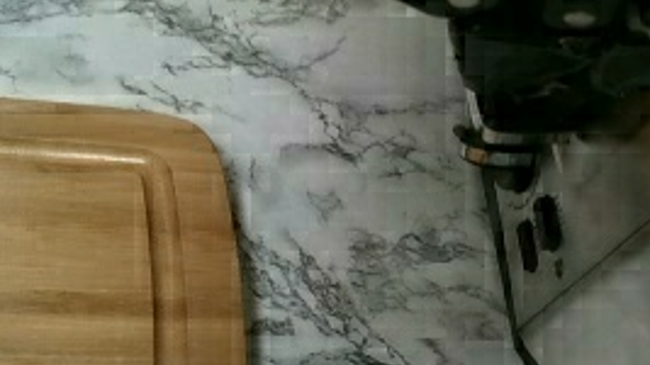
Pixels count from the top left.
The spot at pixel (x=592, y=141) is 91mm above the work surface.
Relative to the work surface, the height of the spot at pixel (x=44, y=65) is 0mm.
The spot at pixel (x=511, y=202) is 41mm above the work surface.
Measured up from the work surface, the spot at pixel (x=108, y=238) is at 19mm.
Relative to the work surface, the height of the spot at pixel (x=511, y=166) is 58mm.
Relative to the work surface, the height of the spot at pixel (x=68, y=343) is 19mm.
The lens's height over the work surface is 243mm.
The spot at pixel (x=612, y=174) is 96mm above the work surface.
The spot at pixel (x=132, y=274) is 19mm above the work surface.
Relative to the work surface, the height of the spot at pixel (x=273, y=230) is 0mm.
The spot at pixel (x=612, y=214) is 92mm above the work surface.
